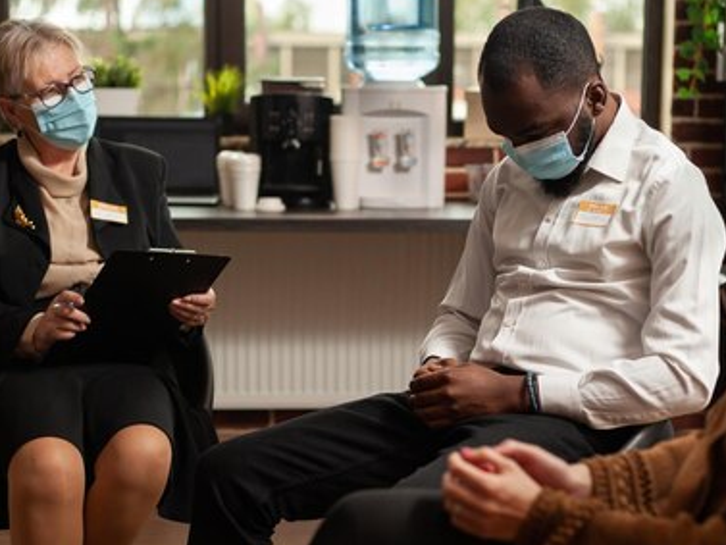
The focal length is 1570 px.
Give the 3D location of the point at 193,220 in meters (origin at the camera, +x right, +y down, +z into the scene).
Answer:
(-0.44, -0.13, 4.09)

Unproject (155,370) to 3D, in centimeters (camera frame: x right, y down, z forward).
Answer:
(-37, 17, 279)

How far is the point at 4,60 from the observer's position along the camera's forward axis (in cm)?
278

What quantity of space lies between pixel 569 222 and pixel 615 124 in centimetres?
17

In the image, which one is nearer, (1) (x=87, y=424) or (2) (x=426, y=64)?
(1) (x=87, y=424)

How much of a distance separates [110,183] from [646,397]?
1.09 meters

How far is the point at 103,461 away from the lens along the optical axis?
2.64 meters

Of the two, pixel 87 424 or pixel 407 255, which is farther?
pixel 407 255

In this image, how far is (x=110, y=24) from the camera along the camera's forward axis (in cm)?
493

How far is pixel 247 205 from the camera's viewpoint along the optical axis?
14.2 ft

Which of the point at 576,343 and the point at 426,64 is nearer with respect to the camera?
the point at 576,343

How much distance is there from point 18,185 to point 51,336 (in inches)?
12.5

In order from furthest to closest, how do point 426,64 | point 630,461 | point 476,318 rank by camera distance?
1. point 426,64
2. point 476,318
3. point 630,461

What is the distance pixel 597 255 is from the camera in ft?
8.09

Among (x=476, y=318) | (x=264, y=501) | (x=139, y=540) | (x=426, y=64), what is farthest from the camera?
(x=426, y=64)

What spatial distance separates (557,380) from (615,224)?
268 millimetres

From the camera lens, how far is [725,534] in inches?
59.4

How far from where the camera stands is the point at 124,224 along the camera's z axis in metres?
2.85

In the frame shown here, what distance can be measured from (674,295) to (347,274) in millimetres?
2386

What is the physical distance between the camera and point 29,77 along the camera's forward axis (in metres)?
2.77

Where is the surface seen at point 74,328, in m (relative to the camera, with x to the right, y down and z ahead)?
(-0.48, 0.09, 2.63)

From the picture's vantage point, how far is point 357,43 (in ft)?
15.6

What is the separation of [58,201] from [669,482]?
1.42 meters
